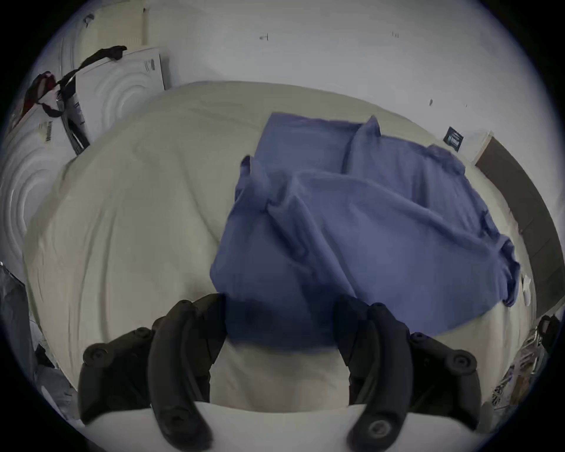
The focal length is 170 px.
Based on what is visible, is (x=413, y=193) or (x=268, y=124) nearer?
(x=413, y=193)

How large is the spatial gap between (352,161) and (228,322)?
21.7 cm

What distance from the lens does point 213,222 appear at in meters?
0.13

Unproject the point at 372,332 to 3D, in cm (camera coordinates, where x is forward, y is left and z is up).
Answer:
(6.5, -4.5, -5.3)

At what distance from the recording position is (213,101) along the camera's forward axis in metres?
0.33

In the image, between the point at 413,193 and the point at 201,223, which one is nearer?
the point at 201,223

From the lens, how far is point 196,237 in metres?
0.12

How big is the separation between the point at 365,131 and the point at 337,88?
0.72 m

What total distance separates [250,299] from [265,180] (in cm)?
10.6

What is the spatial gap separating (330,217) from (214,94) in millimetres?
536

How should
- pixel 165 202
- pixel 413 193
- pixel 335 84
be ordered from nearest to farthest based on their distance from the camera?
pixel 165 202 → pixel 413 193 → pixel 335 84

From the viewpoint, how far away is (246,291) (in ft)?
0.41

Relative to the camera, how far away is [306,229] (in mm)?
146

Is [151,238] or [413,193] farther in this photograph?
[413,193]

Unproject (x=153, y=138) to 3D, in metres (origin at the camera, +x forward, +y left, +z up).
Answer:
(0.213, 0.234, 0.160)

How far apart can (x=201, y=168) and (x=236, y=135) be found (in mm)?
85

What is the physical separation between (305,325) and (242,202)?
0.11 meters

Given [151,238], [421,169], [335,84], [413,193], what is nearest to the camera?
[151,238]

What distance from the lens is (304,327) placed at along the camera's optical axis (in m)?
0.11

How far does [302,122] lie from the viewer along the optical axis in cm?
24.5

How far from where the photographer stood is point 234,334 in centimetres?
10.7

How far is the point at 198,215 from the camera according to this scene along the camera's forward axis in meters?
0.13

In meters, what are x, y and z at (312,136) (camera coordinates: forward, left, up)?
(0.220, -0.043, 0.132)
